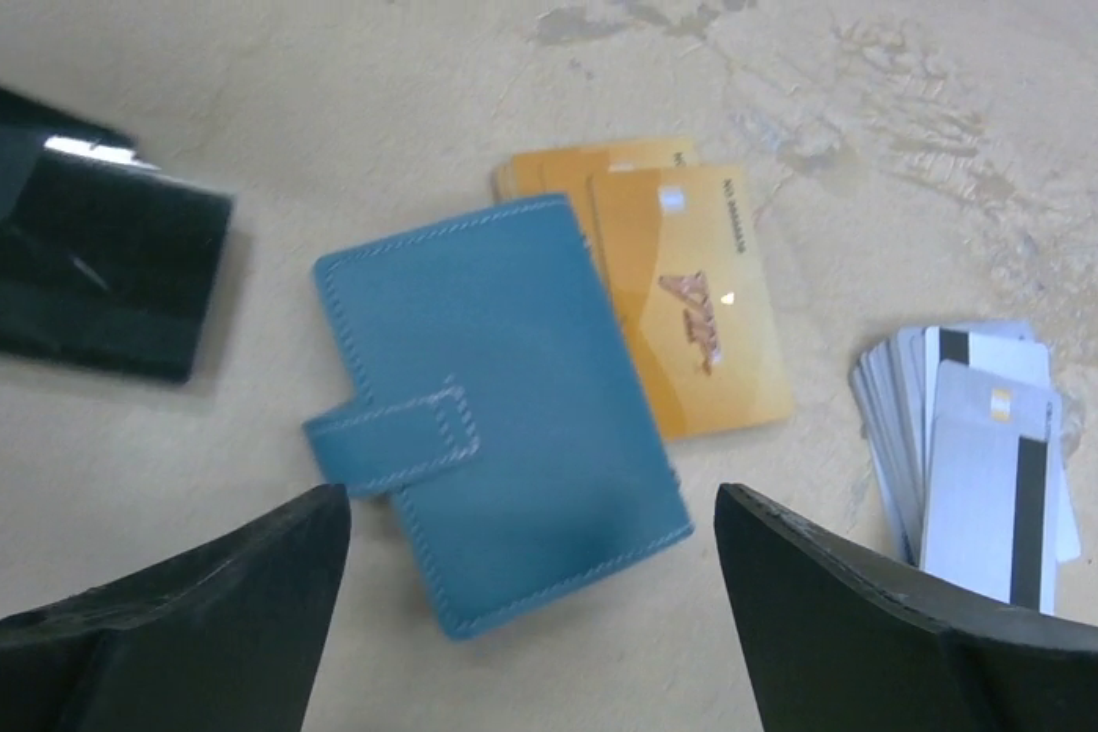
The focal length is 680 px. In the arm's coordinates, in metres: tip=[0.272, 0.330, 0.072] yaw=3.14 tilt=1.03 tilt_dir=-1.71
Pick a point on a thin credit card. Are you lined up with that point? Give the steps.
Thin credit card: pixel (671, 212)
Going straight down, the gripper lands at: (505, 509)
Error right in the picture ~ 0.055 m
Error up in the picture ~ 0.094 m
Picture right, in the arm's axes = (cos(yaw), sin(yaw)) = (cos(3.14), sin(3.14)) = (-1.000, 0.002)
Picture up, in the arm's axes = (-sin(yaw), cos(yaw)) = (-0.002, -1.000)
Move = error right * picture right + error up * picture up = 0.055 * (-1.000, 0.002) + 0.094 * (-0.002, -1.000) = (-0.055, -0.094) m
Target = tip + move = (0.272, 0.330) + (-0.055, -0.094) = (0.217, 0.236) m
Distance to move = sqrt((-0.055)**2 + (-0.094)**2) = 0.109 m
Lined up (within 0.02 m)? 0.109 >= 0.02, so no
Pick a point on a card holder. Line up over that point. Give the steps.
Card holder: pixel (495, 424)
Going straight down, the gripper lands at: (505, 509)
Error right in the picture ~ -0.004 m
Error up in the picture ~ 0.022 m
Picture right, in the arm's axes = (cos(yaw), sin(yaw)) = (cos(3.14), sin(3.14)) = (-1.000, 0.002)
Picture up, in the arm's axes = (-sin(yaw), cos(yaw)) = (-0.002, -1.000)
Move = error right * picture right + error up * picture up = -0.004 * (-1.000, 0.002) + 0.022 * (-0.002, -1.000) = (0.004, -0.022) m
Target = tip + move = (0.272, 0.330) + (0.004, -0.022) = (0.276, 0.308) m
Distance to move = sqrt(0.004**2 + (-0.022)**2) = 0.022 m
Lined up to begin with (within 0.02 m)? 0.022 >= 0.02, so no
